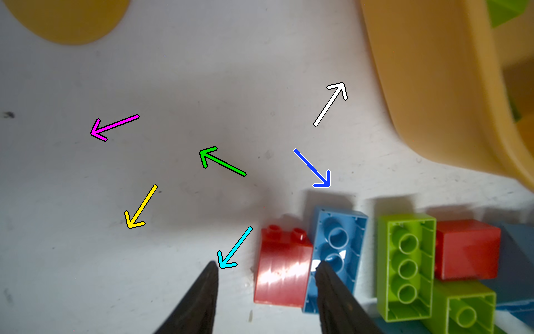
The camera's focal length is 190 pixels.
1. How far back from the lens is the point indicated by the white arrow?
12.0 cm
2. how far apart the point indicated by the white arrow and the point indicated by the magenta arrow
15.8 cm
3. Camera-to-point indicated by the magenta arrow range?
11.5 cm
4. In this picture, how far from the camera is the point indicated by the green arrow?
12.0 cm
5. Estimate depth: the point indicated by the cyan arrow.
12.7 cm
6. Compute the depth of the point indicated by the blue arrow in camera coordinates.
12.6 cm
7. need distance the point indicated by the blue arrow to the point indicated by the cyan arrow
8.9 cm
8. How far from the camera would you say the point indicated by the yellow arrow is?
12.1 cm
